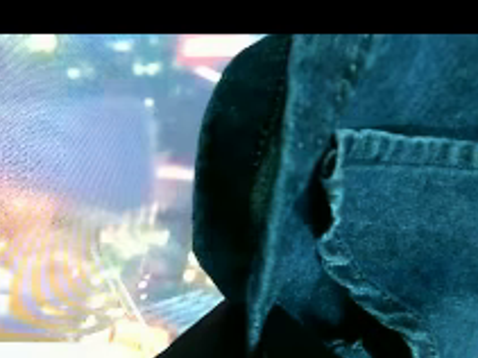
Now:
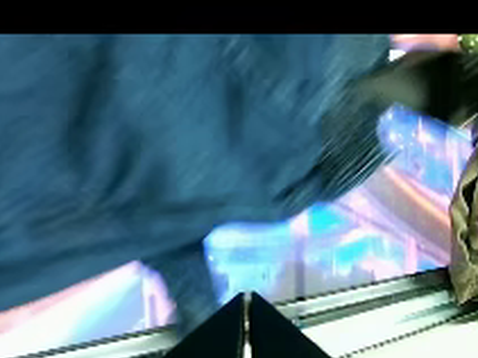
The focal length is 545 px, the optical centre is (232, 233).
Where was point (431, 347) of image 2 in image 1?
out of view
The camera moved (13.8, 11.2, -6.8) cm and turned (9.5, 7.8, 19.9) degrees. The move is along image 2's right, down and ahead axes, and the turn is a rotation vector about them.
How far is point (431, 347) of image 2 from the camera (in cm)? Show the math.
In image 1: out of view, so can't triangulate
Depth by eye ≈ 58.8 cm
